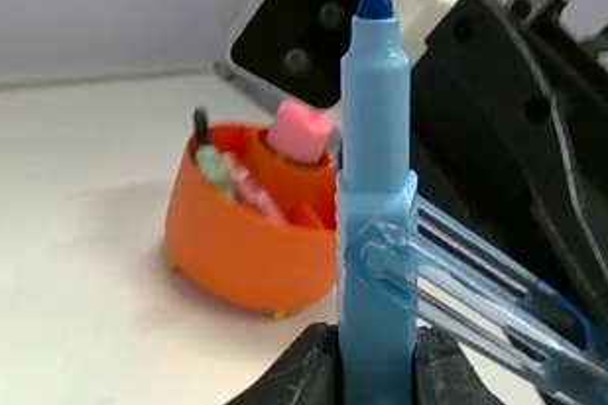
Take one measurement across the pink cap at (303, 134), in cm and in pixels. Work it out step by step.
Physical span ≈ 4.3 cm
Endpoints: (273, 120), (328, 147)
Apparent span = √((328 - 273)² + (147 - 120)²) = 61 px
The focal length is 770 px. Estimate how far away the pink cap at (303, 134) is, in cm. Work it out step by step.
Distance = focal length · physical span / apparent span = 770 · 4.3 / 61 = 54.3 cm
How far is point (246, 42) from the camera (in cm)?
23.3
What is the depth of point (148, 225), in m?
0.623
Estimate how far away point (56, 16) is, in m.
0.734
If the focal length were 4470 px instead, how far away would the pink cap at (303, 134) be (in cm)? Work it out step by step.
Distance = focal length · physical span / apparent span = 4470 · 4.3 / 61 = 315.1 cm
